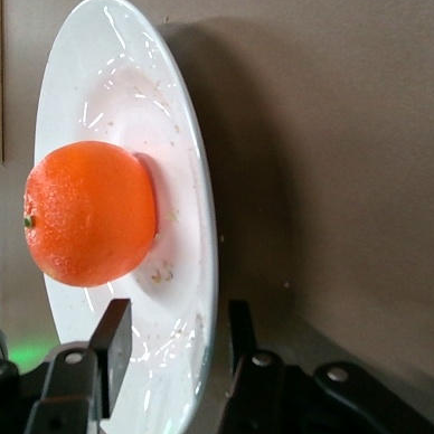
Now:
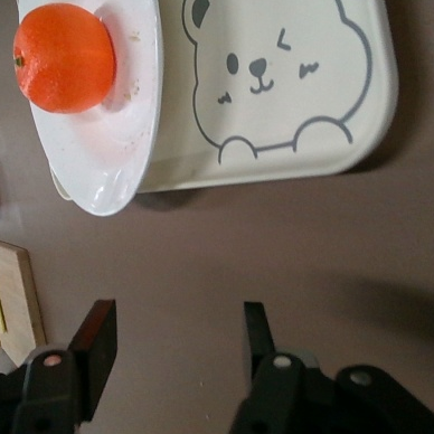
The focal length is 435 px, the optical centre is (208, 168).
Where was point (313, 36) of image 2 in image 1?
out of view
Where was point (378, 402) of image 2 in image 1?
on the gripper
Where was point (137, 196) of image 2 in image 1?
out of view
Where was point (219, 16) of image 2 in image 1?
out of view
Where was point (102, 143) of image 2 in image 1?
out of view
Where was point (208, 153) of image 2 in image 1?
out of view
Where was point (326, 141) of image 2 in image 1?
out of view
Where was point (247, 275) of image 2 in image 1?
out of view
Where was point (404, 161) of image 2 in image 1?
out of view
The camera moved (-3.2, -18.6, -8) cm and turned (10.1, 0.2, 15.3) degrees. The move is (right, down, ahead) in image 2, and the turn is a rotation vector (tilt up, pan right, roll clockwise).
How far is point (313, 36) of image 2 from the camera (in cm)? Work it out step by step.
Match in image 1: out of view, so can't triangulate
Estimated depth: about 18.1 cm
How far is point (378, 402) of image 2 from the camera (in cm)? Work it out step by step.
Match in image 1: it moves with the camera, so can't triangulate
Estimated depth: about 9.8 cm
